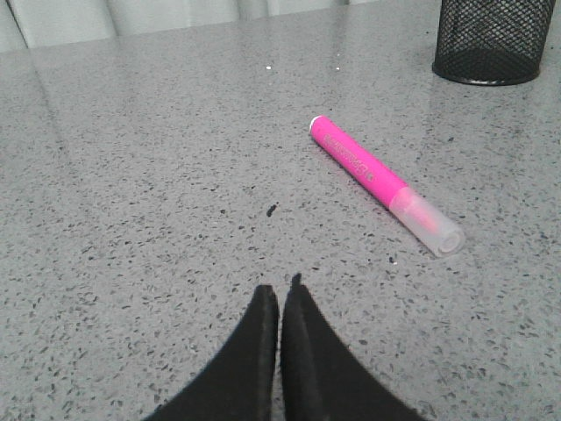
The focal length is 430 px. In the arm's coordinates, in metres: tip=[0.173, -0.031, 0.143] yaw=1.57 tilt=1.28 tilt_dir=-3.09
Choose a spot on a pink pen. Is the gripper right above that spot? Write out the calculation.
Pink pen: at (382, 183)
Spot straight below the gripper: (297, 399)
Offset right in the image ≈ 0.048 m
Offset up in the image ≈ 0.104 m
Image right, in the arm's axes = (cos(yaw), sin(yaw)) = (cos(1.57), sin(1.57)) = (0.001, 1.000)
Image up, in the arm's axes = (-sin(yaw), cos(yaw)) = (-1.000, 0.001)
Move = offset right × image right + offset up × image up = 0.048 × (0.001, 1.000) + 0.104 × (-1.000, 0.001) = (-0.104, 0.048) m
New position = tip + move = (0.173, -0.031) + (-0.104, 0.048) = (0.069, 0.017) m
Length of the move = √((-0.104)² + 0.048²) = 0.115 m
Lined up (within 0.02 m)? 0.115 ≥ 0.02, so no
